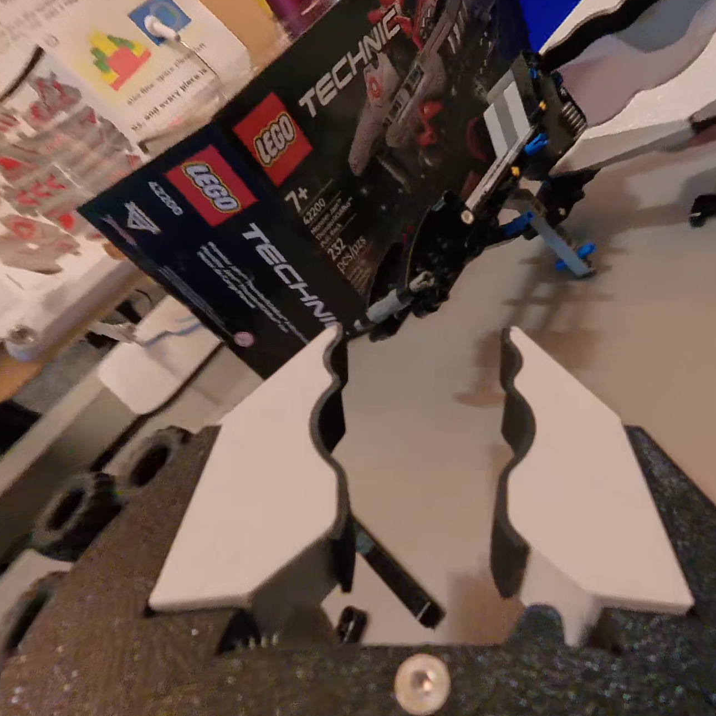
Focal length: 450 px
Need to know how much deeper the spot at column 8, row 569 is than the spot at column 628, row 536.
(A) 15.7 cm (B) 28.4 cm
-> (B)
How much greater is the camera distance to the spot at column 180, row 359 than to the spot at column 632, row 393?
(A) 5.4 cm (B) 14.7 cm (C) 8.9 cm (D) 24.3 cm
-> (D)
i need the depth for the spot at column 250, row 93
(A) 11.9 cm (B) 21.8 cm
-> (B)
Guess how far the spot at column 344, row 551 is from the lens.
(A) 16.4 cm (B) 3.5 cm (C) 7.5 cm
-> (C)
I'm checking: the spot at column 142, row 537 further than 10 cm from the camera?
(A) No (B) Yes
-> (A)
